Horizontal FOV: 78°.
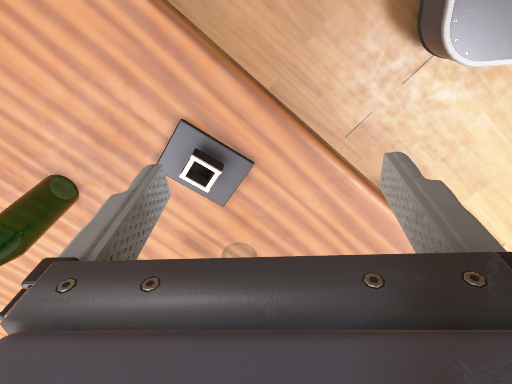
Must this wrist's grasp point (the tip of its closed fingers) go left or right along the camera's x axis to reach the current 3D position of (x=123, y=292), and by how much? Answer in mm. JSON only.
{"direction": "left", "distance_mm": 38}

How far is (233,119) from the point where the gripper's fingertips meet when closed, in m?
0.318

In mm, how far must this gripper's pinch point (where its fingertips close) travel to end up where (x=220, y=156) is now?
332

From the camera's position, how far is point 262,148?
0.485 metres

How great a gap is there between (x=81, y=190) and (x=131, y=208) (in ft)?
1.589

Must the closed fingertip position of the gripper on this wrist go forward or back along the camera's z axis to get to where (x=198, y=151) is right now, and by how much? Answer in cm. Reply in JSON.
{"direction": "forward", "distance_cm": 31.2}

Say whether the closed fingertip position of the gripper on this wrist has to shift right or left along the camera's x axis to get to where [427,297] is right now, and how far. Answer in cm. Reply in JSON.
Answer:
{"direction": "right", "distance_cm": 2.7}

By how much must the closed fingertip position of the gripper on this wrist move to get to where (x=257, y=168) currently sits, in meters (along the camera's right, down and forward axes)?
(-0.005, -0.029, 0.340)

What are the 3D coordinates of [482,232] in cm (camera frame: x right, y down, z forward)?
(7.0, 1.3, 9.7)

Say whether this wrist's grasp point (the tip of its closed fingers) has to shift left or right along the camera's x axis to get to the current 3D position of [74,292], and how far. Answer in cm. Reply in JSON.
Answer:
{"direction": "left", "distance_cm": 5.0}

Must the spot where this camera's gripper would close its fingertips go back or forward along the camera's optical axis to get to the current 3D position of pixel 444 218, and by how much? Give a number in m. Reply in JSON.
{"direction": "back", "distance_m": 0.059}

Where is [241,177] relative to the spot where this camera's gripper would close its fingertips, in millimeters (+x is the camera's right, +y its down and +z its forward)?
(-31, -15, 341)

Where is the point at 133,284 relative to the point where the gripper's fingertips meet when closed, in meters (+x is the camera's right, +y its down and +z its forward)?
(-0.036, 0.030, -0.090)

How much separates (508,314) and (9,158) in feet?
2.128

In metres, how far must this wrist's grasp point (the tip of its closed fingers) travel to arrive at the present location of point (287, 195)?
0.366

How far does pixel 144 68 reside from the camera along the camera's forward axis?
1.418 ft

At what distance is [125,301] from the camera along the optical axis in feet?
0.228

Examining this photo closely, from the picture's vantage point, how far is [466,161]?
1.331 metres

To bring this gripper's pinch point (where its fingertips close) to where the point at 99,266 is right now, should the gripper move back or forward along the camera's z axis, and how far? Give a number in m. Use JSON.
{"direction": "back", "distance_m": 0.084}

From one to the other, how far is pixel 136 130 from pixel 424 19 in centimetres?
96.7
